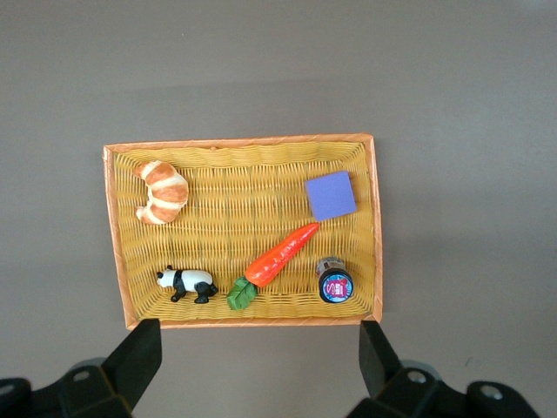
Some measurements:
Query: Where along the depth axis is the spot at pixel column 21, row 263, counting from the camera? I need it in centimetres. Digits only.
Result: 57.7
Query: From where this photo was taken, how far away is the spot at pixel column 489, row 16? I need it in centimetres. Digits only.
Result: 51.8
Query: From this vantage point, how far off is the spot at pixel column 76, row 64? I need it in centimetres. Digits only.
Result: 53.9
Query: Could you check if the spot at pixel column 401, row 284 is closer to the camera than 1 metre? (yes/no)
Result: yes
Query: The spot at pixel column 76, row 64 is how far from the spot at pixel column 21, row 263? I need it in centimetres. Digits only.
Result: 34.9
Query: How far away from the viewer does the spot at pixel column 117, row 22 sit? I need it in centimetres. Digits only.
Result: 53.1
